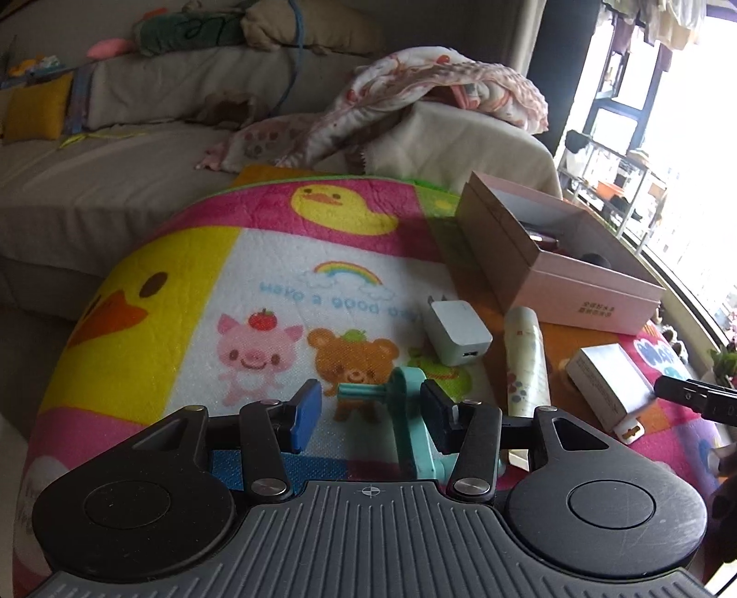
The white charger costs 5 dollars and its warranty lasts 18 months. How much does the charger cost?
The charger costs 5 dollars.
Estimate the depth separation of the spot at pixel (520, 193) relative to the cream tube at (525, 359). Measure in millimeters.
Approximately 198mm.
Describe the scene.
A black gripper reaches over a surface with a colorful cartoon-print cover, where a teal object, a white charger, a tube and some boxes sit. Behind it is a sofa with blankets and cushions piled on it. Bright light comes in through a window on the right.
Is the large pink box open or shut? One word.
Open
